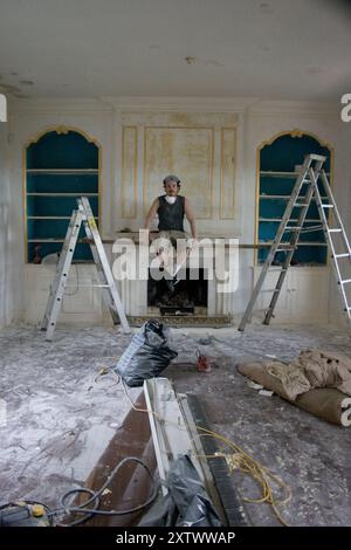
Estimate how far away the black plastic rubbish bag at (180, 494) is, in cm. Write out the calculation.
Edges: (138, 523), (221, 523)
Actual size: about 32.4 cm
Apparent size = 221 - 138 = 83 px
Focal length: about 450 px
Distance = focal length * actual size / apparent size = 450 * 32.4 / 83 = 175.7 cm
